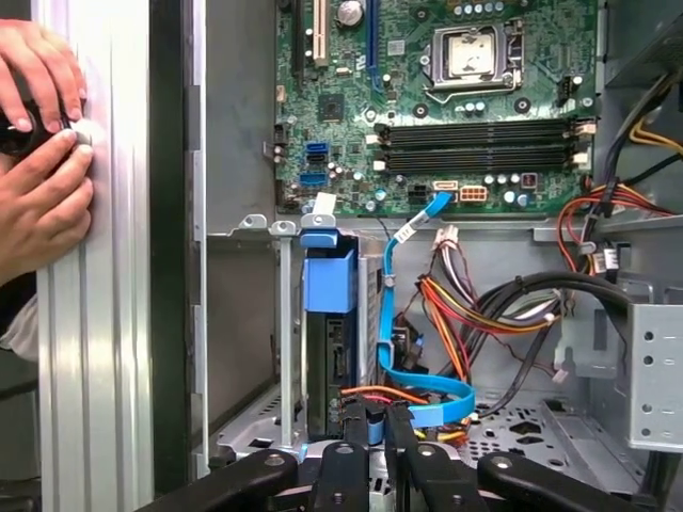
[INFO] depth of the disk seen at 329,341 (cm): 21.3
[INFO] pixel 476,131 range from camera (cm): 32.2
[INFO] pixel 654,294/pixel 513,47 farther from lens: pixel 513,47
[INFO] pixel 581,493 depth value (cm): 9.6
